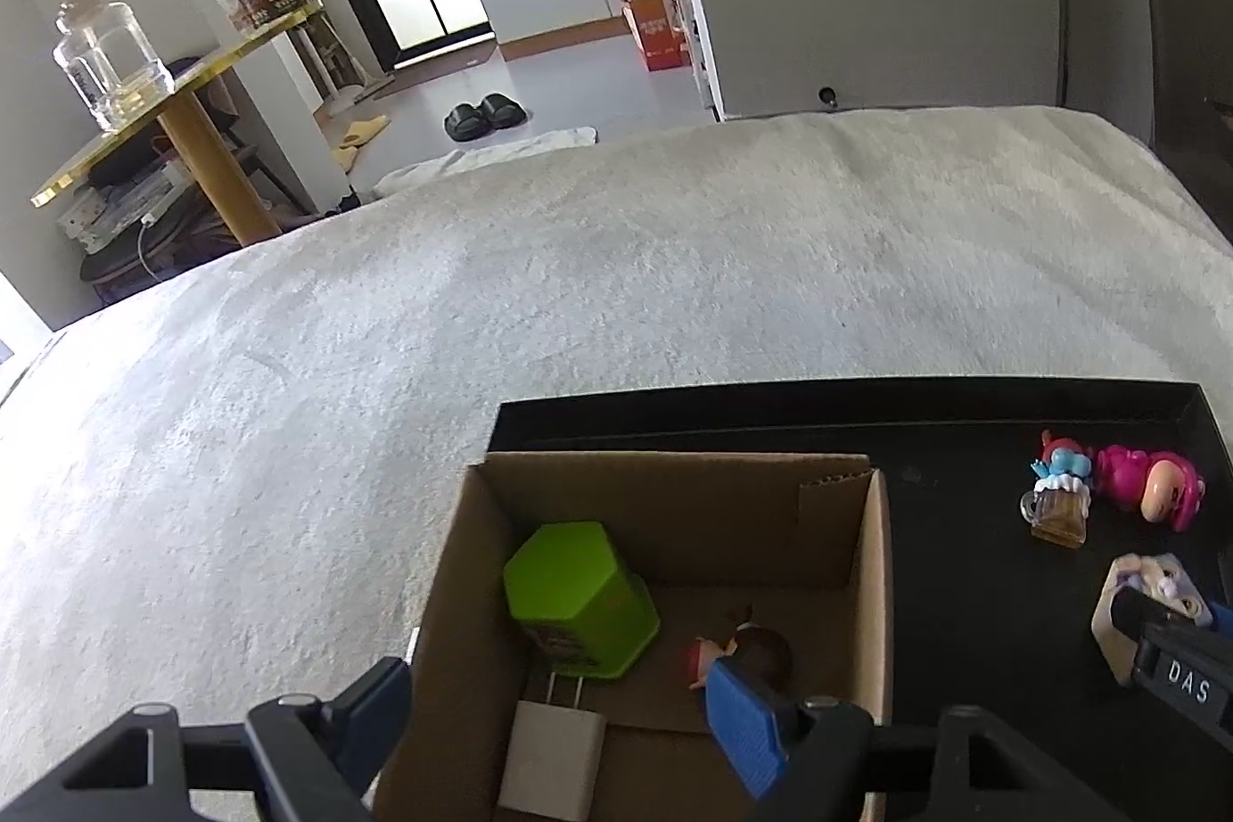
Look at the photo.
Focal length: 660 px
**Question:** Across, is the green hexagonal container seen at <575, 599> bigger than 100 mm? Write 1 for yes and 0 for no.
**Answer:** 0

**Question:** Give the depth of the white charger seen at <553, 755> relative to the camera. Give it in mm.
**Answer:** 255 mm.

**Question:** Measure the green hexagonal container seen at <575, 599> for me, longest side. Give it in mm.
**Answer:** 69 mm.

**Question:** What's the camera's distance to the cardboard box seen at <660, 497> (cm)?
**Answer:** 24.6 cm.

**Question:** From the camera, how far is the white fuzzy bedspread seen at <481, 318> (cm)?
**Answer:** 49.2 cm.

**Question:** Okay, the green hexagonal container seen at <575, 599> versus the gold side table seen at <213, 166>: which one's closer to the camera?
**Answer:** The green hexagonal container.

